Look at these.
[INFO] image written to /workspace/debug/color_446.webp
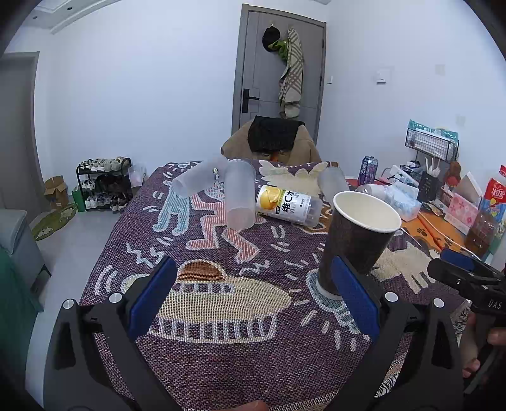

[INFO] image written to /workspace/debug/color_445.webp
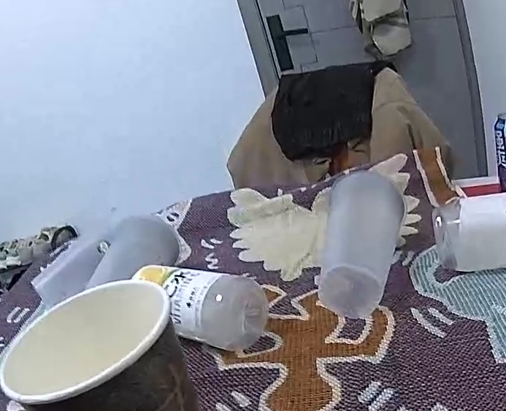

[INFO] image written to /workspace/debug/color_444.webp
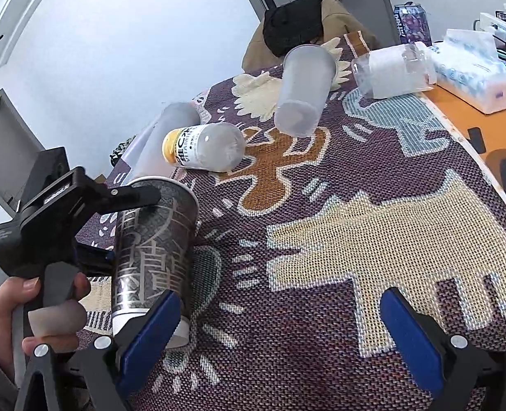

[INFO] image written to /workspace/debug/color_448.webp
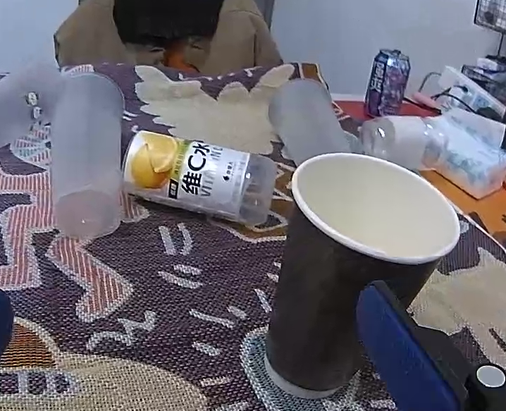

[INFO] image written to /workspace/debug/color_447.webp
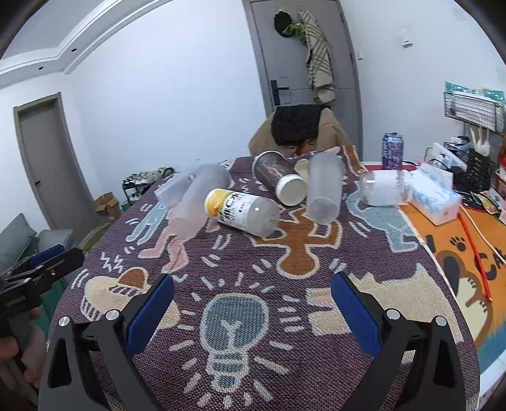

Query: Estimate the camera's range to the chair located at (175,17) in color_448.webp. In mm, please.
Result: 1010
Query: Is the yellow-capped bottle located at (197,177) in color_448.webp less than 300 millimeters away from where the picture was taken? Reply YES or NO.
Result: NO.
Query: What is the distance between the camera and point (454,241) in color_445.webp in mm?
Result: 373
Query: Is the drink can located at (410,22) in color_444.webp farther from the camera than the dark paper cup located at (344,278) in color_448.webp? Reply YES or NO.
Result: YES.
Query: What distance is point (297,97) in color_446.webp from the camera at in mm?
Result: 1541
